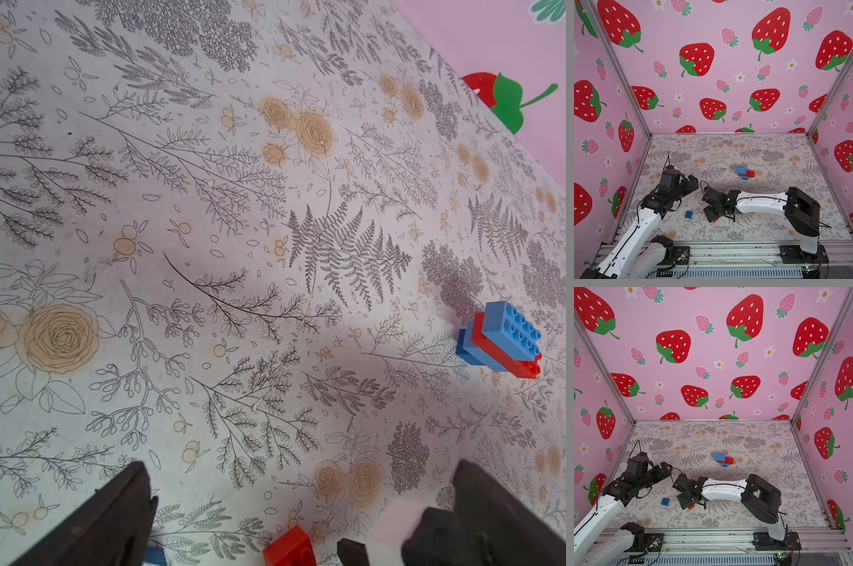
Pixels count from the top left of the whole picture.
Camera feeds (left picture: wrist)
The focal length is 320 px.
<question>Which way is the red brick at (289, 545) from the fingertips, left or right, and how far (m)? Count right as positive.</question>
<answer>-0.013</answer>
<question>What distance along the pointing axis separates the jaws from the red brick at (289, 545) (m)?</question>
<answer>0.066</answer>
